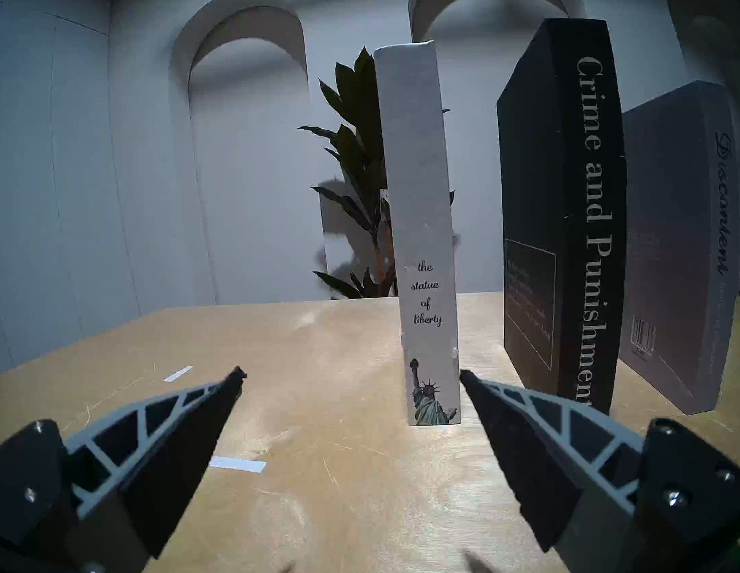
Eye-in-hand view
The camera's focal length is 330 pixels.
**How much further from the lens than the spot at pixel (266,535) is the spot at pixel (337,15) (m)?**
1.21 m.

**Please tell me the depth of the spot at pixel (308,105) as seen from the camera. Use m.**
1.65 m.

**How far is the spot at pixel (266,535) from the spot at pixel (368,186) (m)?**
1.24 m.

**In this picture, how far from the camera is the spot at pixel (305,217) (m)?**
1.76 m.

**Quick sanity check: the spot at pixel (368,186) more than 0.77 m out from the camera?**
Yes.

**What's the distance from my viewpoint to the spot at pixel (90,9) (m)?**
1.33 m.

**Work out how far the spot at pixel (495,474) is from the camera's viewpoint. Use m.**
0.19 m.

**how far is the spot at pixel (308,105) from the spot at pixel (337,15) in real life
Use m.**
0.45 m.

